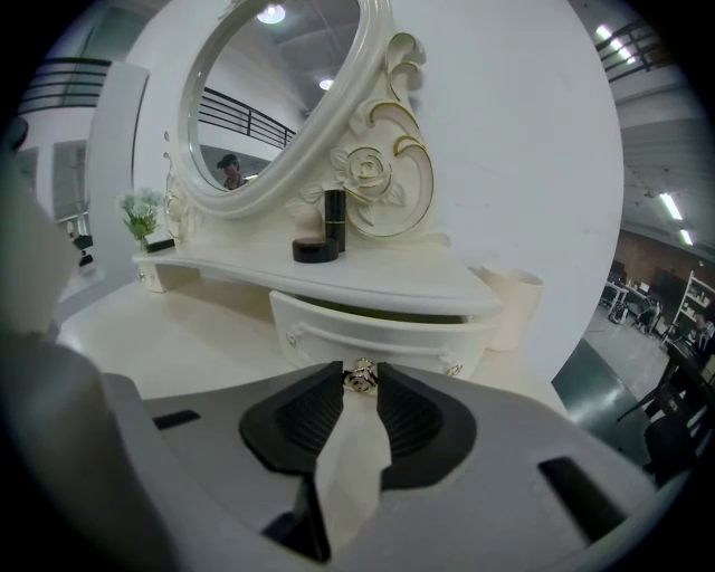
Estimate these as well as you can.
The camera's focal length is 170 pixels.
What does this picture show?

A gripper is at the front drawer of an ornate white vanity table with a mirror, a few small dark items and a vase of white flowers, inside a large room.

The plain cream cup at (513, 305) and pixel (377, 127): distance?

approx. 27 cm

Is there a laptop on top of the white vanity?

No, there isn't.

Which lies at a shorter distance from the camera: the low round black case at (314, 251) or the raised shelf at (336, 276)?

the raised shelf

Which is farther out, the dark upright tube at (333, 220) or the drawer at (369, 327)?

the dark upright tube

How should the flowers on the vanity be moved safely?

Hold the vase gently and keep it upright.

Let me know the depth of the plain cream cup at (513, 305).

approx. 14 cm

